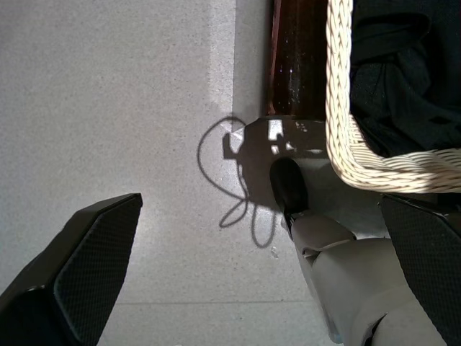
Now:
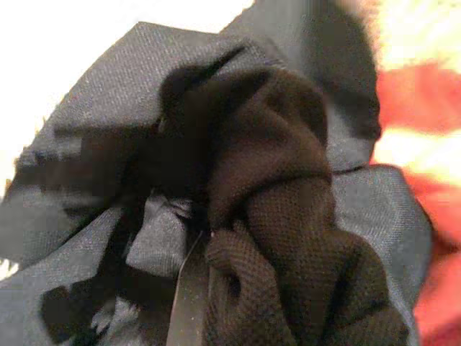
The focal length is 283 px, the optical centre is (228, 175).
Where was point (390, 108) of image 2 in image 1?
out of view
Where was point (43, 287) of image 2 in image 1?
out of view
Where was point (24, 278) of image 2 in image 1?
out of view
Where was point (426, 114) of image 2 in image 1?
out of view
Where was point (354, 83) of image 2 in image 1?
out of view
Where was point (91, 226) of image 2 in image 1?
out of view
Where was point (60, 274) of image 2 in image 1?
out of view
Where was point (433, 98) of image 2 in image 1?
out of view
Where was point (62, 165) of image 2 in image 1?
out of view
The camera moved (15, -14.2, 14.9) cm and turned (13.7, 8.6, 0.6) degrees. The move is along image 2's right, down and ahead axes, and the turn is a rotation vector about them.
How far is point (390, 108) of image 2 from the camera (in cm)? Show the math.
In image 1: out of view, so can't triangulate
Estimated depth ≈ 14.7 cm
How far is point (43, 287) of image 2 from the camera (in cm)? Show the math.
In image 1: out of view, so can't triangulate
Estimated depth ≈ 10.5 cm
